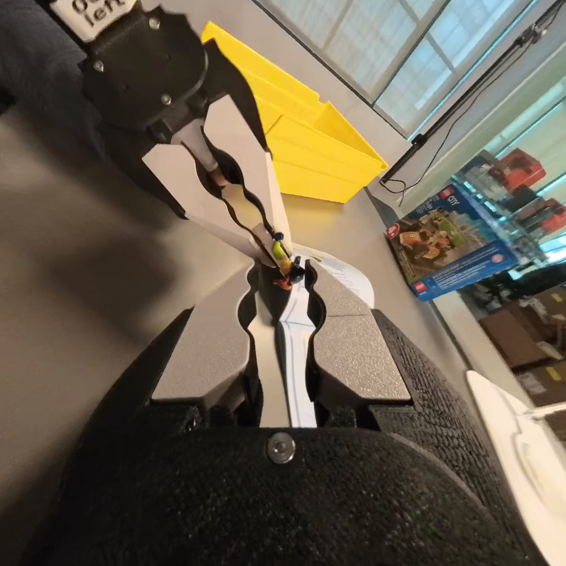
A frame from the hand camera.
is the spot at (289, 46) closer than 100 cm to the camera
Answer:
no
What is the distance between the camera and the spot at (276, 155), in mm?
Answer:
I'd estimate 298 mm.
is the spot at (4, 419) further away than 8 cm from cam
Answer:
yes
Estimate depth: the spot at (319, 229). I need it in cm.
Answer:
37.2 cm, roughly.
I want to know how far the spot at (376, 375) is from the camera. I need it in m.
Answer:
It's 0.069 m away.
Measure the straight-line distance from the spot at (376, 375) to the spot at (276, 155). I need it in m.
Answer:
It's about 0.298 m.
